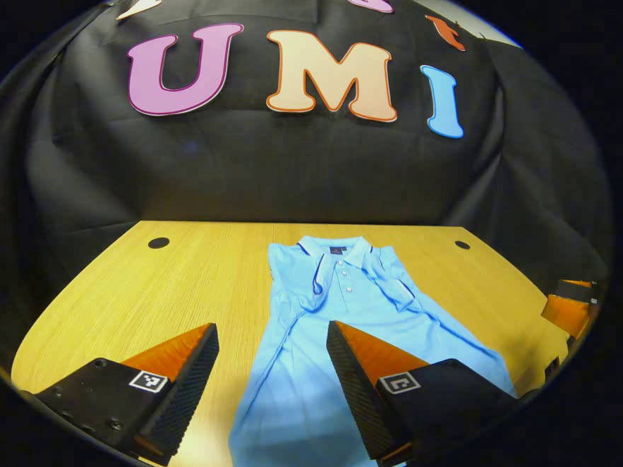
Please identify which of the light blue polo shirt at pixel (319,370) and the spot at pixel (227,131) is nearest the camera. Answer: Closer: the light blue polo shirt at pixel (319,370)
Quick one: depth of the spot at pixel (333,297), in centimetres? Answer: I'd estimate 34.0 cm.
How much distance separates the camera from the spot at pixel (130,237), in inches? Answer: Estimated at 16.6 in.
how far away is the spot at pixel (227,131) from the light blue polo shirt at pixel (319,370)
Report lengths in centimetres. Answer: Around 53.1 cm.
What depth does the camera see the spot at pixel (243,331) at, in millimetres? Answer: It's 263 mm away.
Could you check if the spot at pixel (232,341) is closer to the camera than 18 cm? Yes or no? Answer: no
